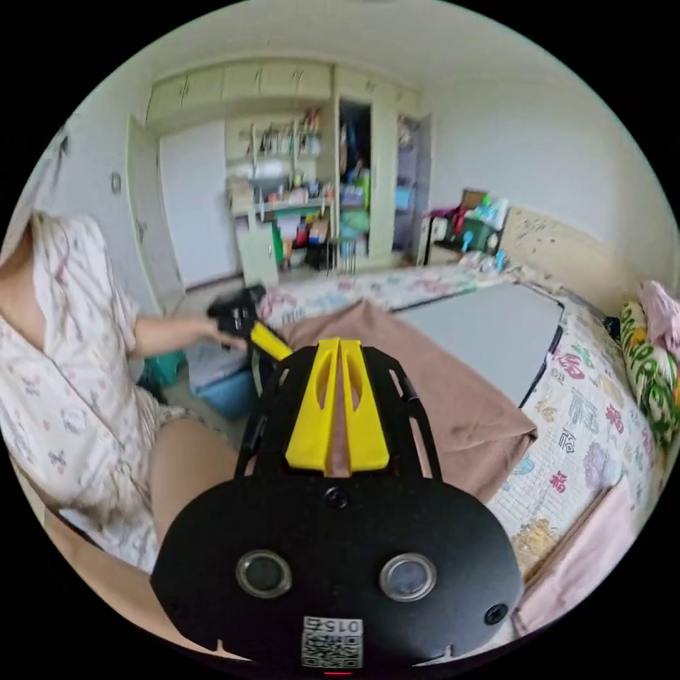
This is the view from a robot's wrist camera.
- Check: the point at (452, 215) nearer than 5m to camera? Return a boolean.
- True
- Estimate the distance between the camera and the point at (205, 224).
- 2.32m
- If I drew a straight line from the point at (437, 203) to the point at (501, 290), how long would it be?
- 2.38m
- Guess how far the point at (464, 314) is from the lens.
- 0.80m
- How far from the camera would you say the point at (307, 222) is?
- 2.76m
